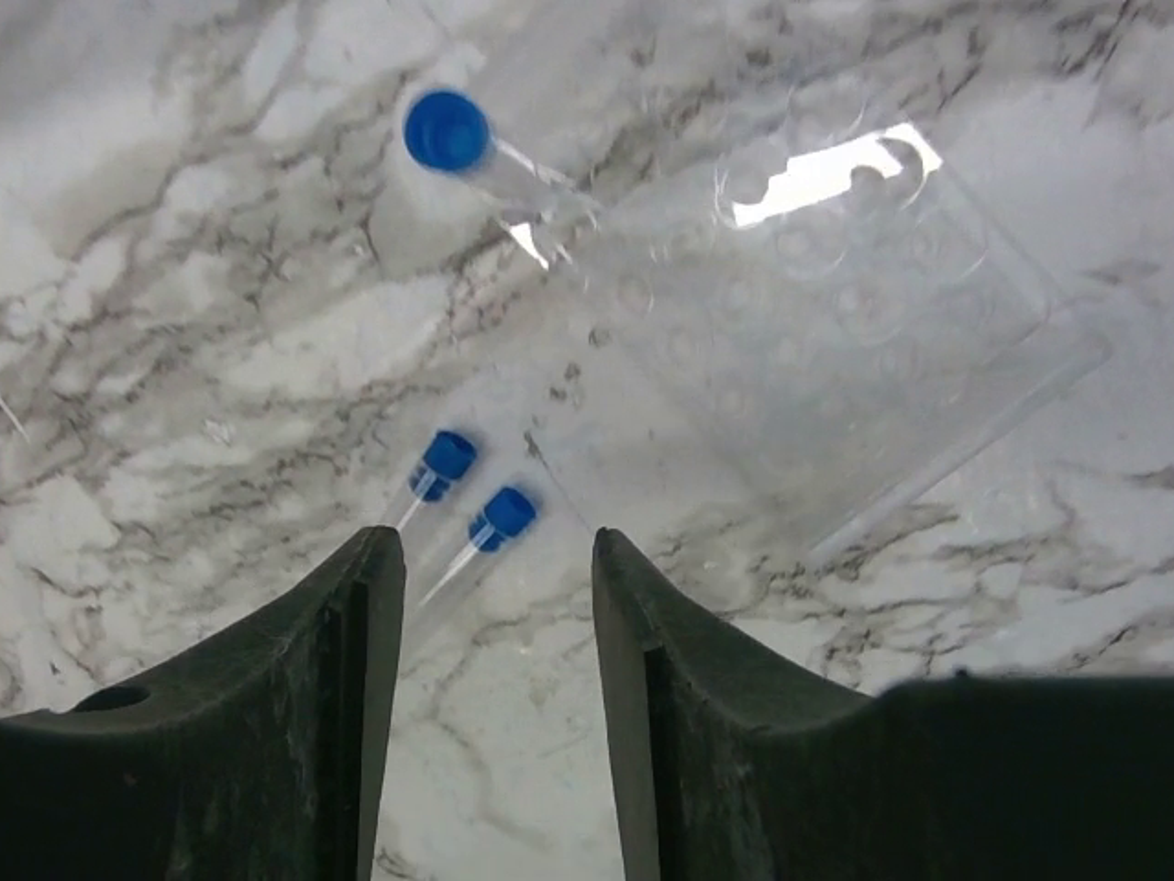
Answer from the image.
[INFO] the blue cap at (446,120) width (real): 2 centimeters
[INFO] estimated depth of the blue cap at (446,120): 21 centimeters
